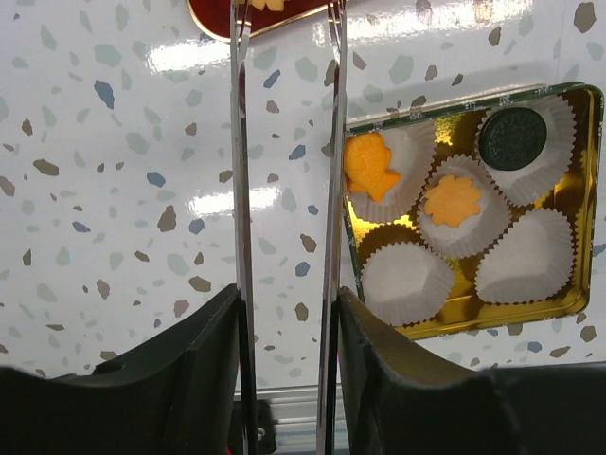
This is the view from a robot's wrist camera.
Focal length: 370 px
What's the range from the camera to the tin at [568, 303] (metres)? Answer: Approximately 0.284 metres.
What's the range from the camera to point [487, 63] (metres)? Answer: Approximately 0.266 metres.
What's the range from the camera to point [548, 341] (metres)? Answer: Approximately 0.353 metres.
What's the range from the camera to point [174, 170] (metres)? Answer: Approximately 0.302 metres.
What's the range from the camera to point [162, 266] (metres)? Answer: Approximately 0.336 metres.
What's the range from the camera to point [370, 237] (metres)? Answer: Approximately 0.289 metres.
